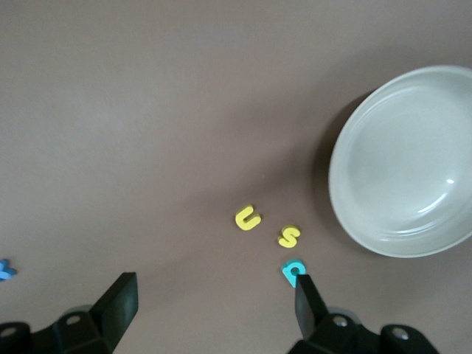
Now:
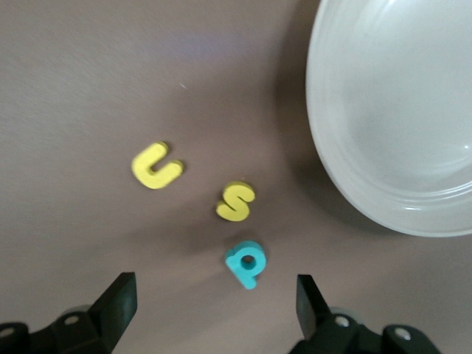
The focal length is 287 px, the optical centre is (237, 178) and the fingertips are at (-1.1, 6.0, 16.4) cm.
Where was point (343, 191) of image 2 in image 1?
[346, 230]
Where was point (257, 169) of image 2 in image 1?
[301, 218]
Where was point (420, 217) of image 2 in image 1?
[394, 245]
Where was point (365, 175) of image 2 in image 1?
[361, 220]
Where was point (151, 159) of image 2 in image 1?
[245, 214]
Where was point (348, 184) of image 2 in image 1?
[351, 227]
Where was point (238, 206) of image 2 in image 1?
[290, 239]
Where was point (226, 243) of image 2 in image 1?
[282, 259]
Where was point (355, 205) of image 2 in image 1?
[354, 238]
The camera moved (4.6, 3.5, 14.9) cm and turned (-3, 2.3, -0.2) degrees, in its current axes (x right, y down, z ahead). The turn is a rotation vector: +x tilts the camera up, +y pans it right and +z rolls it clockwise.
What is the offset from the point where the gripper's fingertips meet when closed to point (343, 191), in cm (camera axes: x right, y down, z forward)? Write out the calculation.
In image 1: (346, 230)
Lens distortion: small, but the parallax is too slight for a reliable depth
Depth by eye ~ 16.0 cm
Right of the camera = (x - centre x) * depth / focal length = (343 - 237) * 16.0 / 287 = 5.9 cm
Down from the camera = (y - centre y) * depth / focal length = (191 - 178) * 16.0 / 287 = 0.7 cm
Offset = (right, down, depth) - fingertips = (5.9, 0.7, 16.0) - (-1.1, 6.0, 16.4) = (7.0, -5.3, -0.4) cm
Between the fingers? no
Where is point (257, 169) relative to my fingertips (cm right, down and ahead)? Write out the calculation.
In image 1: (301, 218)
Lens distortion: small
With the camera's turn undone = (301, 218) rotated by (3, -2.3, 0.2) degrees = (289, 203)
Parallax in y = 203 - 169 = 34 px
Pixels from centre = 203 - 178 = 25 px
Depth = (focal length * move down - pixels from centre * move ahead) / parallax = (287 * 3.5 - 25 * 14.9) / 34 = (1004.5 - 372.5) / 34 = 632 / 34 = 18.6 cm
Right of the camera = (x - centre x) * depth / focal length = (257 - 237) * 18.6 / 287 = 1.3 cm
Down from the camera = (y - centre y) * depth / focal length = (169 - 178) * 18.6 / 287 = -0.6 cm
Offset = (right, down, depth) - fingertips = (1.3, -0.6, 18.6) - (-1.1, 6.0, 16.4) = (2.4, -6.6, 2.2) cm
Between the fingers? no
